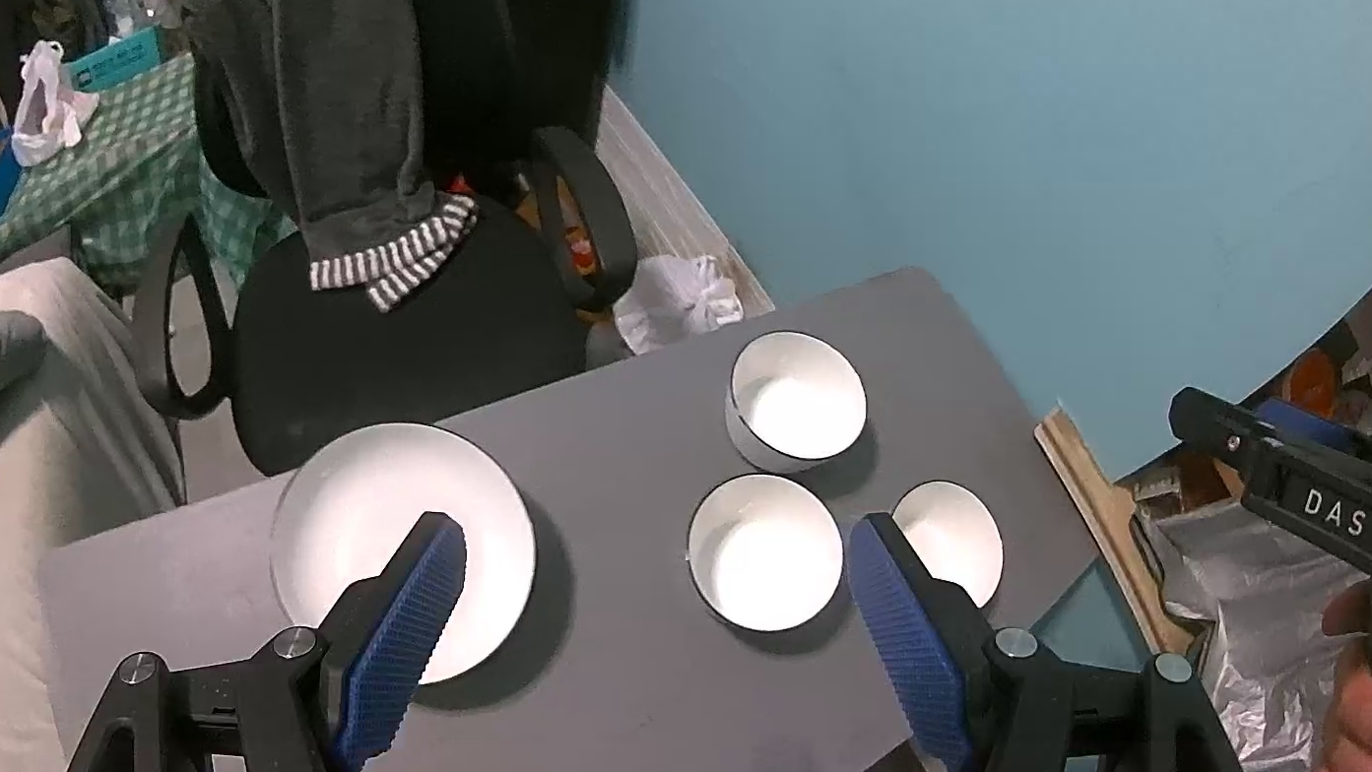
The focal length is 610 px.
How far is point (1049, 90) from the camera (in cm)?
41.0
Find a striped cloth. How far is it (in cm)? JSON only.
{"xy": [391, 269], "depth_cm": 72.8}
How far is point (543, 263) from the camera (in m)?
0.803
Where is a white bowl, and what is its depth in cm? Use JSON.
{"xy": [763, 540], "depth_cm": 42.8}
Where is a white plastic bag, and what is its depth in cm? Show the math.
Location: (676, 300)
Edges: (615, 315), (729, 277)
Span in pixels = √((729 - 615)² + (315 - 277)²) = 120 px
Physical span ≈ 18.5 cm
Depth = focal length · physical span / span in pixels = 610 · 18.5 / 120 = 94.0 cm
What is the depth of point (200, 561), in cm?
34.4
